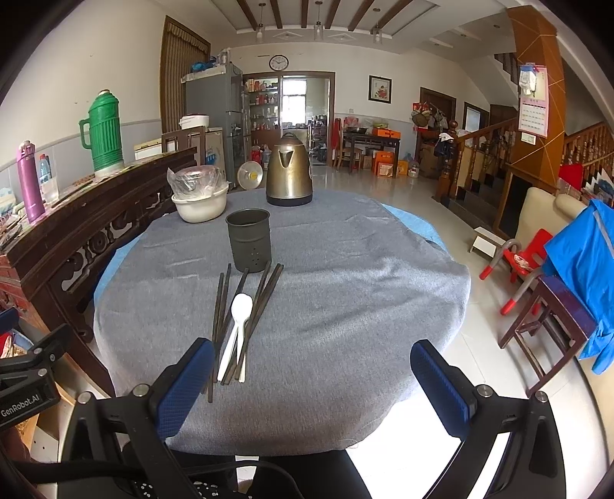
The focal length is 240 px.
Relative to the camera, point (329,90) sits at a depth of 360 centimetres.
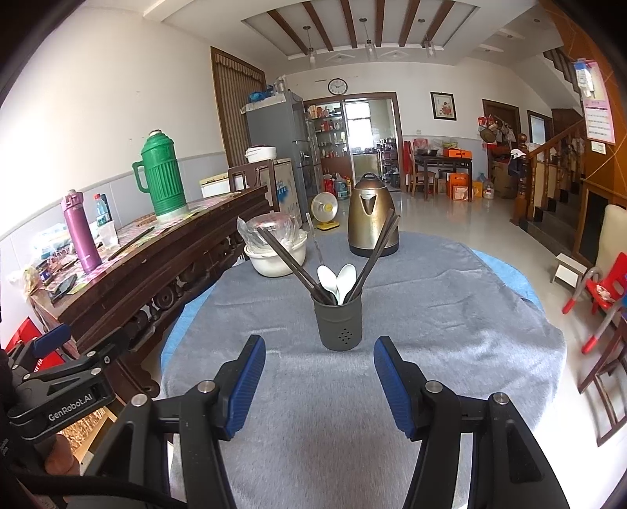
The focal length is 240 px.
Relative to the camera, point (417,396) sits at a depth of 8 centimetres.
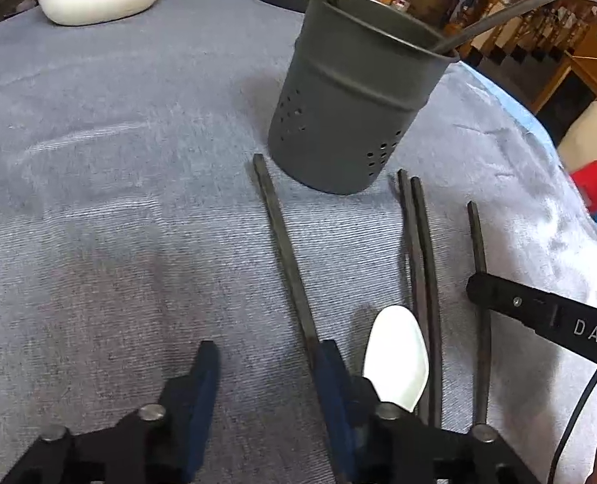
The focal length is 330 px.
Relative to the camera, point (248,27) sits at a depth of 32 centimetres.
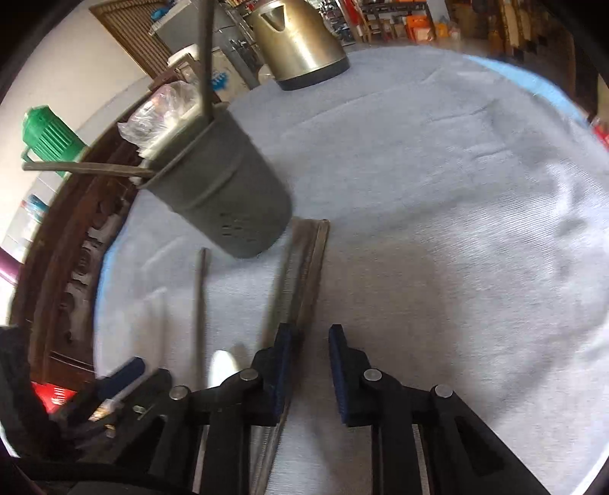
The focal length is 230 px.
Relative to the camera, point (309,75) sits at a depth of 31 centimetres.
